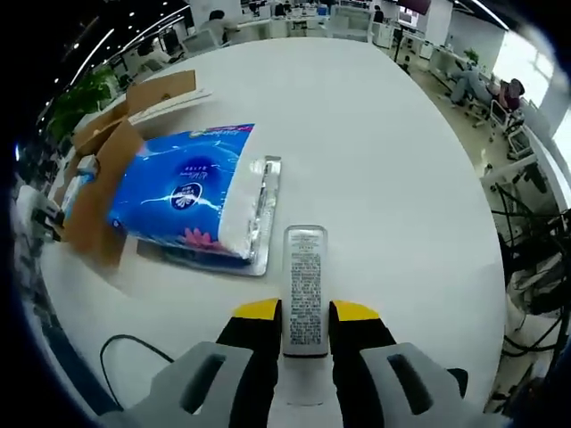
Farther one, the flat silvery packet @ <265, 209> or the slim white bottle @ <305, 281>?
The flat silvery packet.

How far back from the lens is the table @ <384, 160> (cm)?
18.4 centimeters.

Could you tell me the width of the slim white bottle @ <305, 281> (cm)?
2.6 centimeters.

